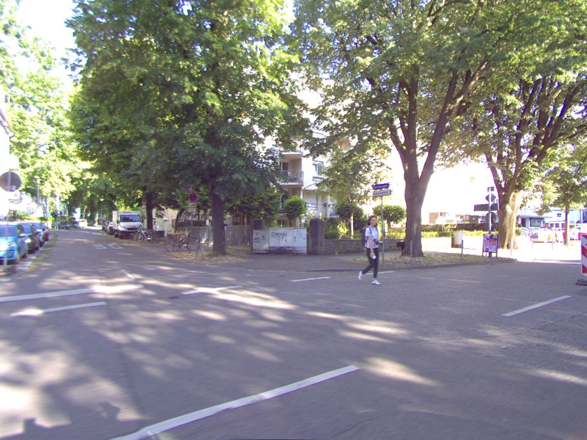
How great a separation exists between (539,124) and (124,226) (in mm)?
31795

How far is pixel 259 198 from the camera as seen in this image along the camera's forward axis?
1021 inches

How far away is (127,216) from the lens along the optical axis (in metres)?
33.2

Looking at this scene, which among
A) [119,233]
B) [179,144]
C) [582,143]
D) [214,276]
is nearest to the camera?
[214,276]

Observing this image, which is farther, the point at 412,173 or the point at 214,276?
the point at 412,173

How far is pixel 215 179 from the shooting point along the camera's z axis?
45.3 feet

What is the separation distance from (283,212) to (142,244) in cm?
1425

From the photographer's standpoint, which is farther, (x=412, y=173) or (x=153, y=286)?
(x=412, y=173)

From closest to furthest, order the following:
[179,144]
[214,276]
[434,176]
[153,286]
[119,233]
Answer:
[153,286]
[214,276]
[179,144]
[119,233]
[434,176]

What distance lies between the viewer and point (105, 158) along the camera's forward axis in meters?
26.3

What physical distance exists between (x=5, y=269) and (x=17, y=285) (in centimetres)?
237

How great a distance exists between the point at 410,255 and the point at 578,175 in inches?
801

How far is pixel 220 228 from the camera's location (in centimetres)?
1544

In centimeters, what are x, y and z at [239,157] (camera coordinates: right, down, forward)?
(-195, -214, 1282)

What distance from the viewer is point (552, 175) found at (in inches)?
1081

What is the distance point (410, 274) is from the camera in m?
10.3

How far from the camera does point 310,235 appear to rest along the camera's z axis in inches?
655

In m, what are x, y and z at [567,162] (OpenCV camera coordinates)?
(19.18, -3.87, 26.32)

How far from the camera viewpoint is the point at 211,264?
12573mm

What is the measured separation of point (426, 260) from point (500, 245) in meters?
9.72

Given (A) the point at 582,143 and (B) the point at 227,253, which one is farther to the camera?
(A) the point at 582,143

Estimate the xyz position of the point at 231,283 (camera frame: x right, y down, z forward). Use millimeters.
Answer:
(-1500, 1468, 8622)

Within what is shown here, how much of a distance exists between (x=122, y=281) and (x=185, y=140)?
7187mm
